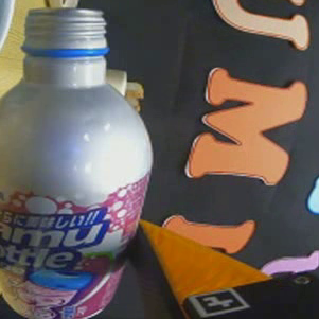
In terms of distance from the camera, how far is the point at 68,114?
0.327ft

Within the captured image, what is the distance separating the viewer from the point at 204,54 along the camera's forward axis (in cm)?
71.7

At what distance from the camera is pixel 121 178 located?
111mm

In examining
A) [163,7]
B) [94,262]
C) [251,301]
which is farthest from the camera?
[163,7]

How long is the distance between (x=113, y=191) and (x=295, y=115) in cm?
77.3

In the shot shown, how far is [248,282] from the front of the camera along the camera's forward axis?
0.11 metres

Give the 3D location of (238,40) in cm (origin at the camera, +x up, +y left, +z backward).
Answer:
(28.8, -19.3, -71.2)

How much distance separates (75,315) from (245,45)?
0.72m

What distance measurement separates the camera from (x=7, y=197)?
102mm

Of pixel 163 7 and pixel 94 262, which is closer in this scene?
pixel 94 262

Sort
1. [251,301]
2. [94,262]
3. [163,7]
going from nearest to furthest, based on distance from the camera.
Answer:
[251,301]
[94,262]
[163,7]

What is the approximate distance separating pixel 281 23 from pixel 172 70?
0.31 m

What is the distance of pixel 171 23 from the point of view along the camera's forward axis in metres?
0.68

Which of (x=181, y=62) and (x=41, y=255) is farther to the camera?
(x=181, y=62)

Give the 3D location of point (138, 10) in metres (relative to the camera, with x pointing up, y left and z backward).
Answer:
(0.356, 0.030, -0.656)

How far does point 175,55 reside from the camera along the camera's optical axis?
701 mm

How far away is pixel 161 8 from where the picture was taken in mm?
663

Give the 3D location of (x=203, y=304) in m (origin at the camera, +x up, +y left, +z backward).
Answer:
(-0.047, -0.016, -0.088)

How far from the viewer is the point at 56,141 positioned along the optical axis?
3.83 inches

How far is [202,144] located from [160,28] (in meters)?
0.31

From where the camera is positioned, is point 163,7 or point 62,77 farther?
point 163,7

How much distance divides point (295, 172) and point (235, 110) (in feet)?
0.84

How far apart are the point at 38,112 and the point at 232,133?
715 millimetres
